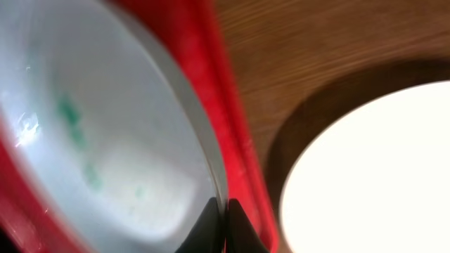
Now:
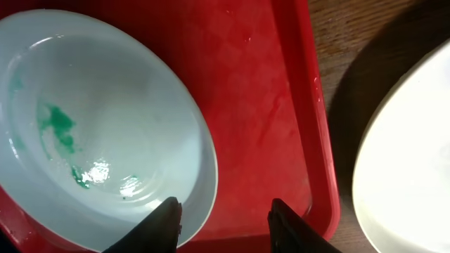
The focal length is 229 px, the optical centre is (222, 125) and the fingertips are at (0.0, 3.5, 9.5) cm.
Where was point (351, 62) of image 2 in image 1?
[279, 127]
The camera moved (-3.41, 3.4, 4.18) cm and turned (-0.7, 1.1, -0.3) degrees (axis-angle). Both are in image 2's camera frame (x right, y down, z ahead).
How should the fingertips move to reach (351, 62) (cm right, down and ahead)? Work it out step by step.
Match in image 1: (279, 127)
Lens distortion: small
Without the rotation = (279, 127) rotated by (0.7, -1.1, 0.3) degrees = (274, 124)
Parallax in x = 274 - 351 = -77 px
Pixels from centre = 274 - 222 = 52 px
Depth = (focal length * move right - pixels from centre * move ahead) / parallax = (229 * (-3.41) - 52 * 4.18) / (-77) = (-780.89 - 217.36) / (-77) = -998.25 / (-77) = 13.0 cm
Right of the camera = (x - centre x) * depth / focal length = (351 - 222) * 13.0 / 229 = 7.3 cm
Down from the camera = (y - centre y) * depth / focal length = (62 - 125) * 13.0 / 229 = -3.6 cm
From the fingertips = (right, down, depth) - fingertips = (7.3, -3.6, 13.0) - (0.0, 3.5, 9.5) = (7.3, -7.1, 3.5) cm
Would closing now pinch that exact spot? no
